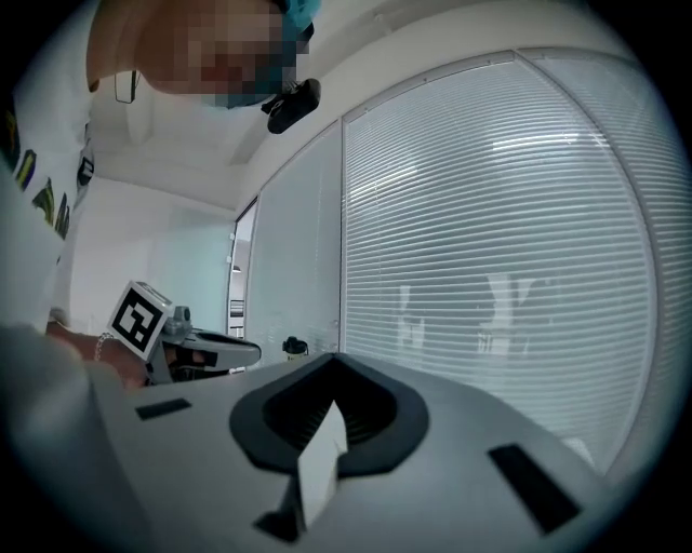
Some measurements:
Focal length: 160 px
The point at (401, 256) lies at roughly 55.2 cm from the camera.
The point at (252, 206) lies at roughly 189.7 cm from the camera.
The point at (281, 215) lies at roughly 117.2 cm from the camera.
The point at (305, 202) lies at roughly 98.3 cm from the camera.
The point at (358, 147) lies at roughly 74.9 cm from the camera.
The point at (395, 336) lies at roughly 53.1 cm from the camera.
